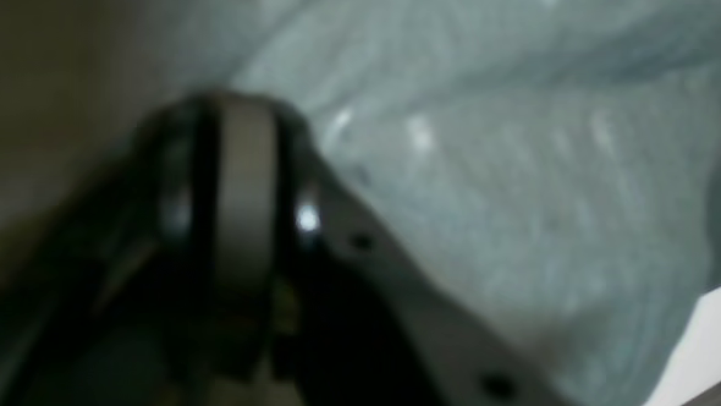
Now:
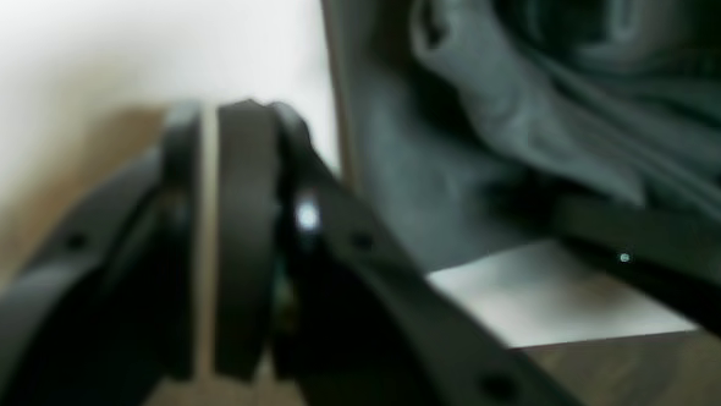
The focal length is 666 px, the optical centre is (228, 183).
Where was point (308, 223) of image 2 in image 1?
on the gripper
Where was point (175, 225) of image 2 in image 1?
on the gripper
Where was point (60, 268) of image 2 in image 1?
on the gripper
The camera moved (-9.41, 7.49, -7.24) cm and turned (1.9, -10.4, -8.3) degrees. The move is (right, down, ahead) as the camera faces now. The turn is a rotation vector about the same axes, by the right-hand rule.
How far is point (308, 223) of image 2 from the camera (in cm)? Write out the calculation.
Match in image 1: it moves with the camera, so can't triangulate
Estimated depth: about 9.5 cm
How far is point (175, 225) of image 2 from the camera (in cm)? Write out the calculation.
Match in image 1: it moves with the camera, so can't triangulate
Estimated depth: about 9.6 cm
